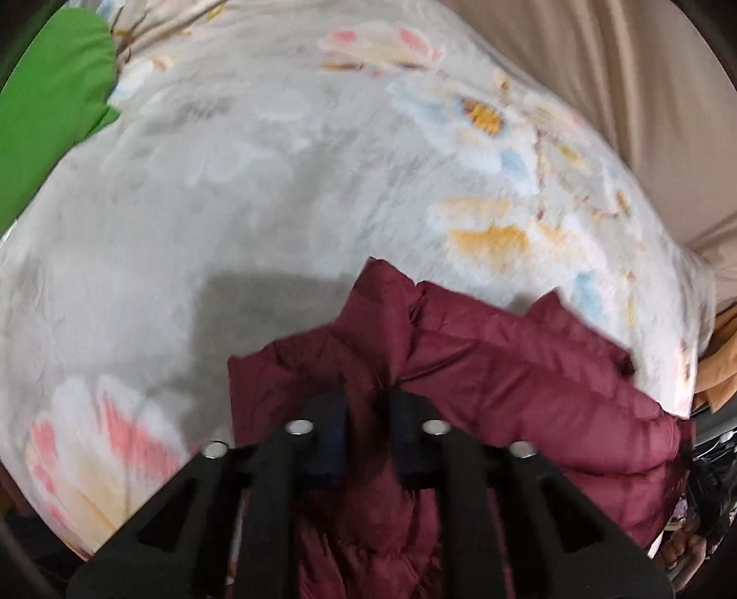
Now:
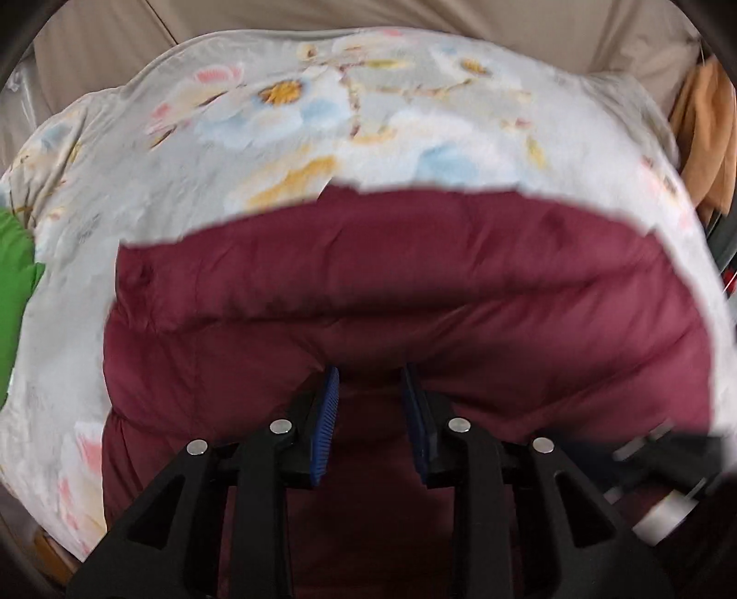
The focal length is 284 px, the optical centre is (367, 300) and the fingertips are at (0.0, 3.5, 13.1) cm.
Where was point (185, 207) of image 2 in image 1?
[379, 181]
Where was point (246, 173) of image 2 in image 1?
[451, 192]
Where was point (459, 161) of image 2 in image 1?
[595, 297]
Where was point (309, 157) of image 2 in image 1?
[508, 220]
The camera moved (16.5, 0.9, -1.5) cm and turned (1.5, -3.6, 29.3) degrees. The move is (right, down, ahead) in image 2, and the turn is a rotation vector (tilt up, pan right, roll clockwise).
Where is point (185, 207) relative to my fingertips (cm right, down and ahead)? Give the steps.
In image 1: (379, 181)
Lens distortion: too large to triangulate
Depth: about 24.3 cm
Right of the camera: about -19.1 cm
Down from the camera: about -9.8 cm
From the fingertips = (right, down, depth) - fingertips = (-19.1, -9.8, 24.3) - (0.0, 3.5, 13.1) = (-19.1, -13.3, 11.2) cm
Between the fingers? no
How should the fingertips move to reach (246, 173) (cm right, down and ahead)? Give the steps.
In image 1: (451, 192)
Lens distortion: too large to triangulate
Depth: about 26.3 cm
Right of the camera: about -12.9 cm
Down from the camera: about -13.6 cm
From the fingertips = (right, down, depth) - fingertips = (-12.9, -13.6, 26.3) - (0.0, 3.5, 13.1) = (-12.9, -17.1, 13.2) cm
Between the fingers? no
